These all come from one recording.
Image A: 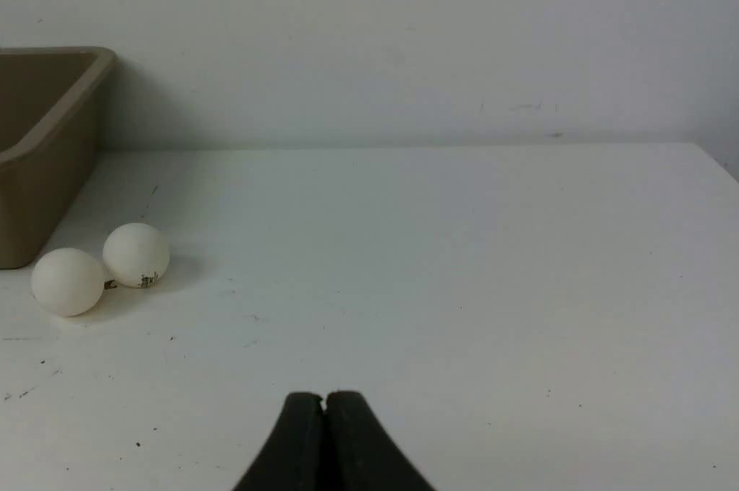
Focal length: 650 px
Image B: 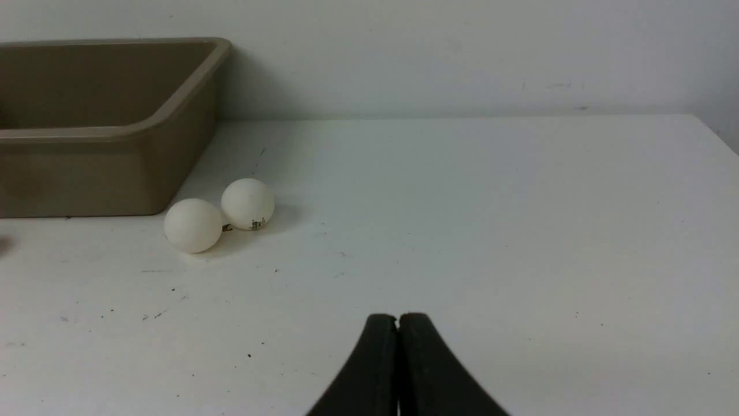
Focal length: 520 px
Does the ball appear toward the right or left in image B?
left
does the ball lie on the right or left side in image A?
left
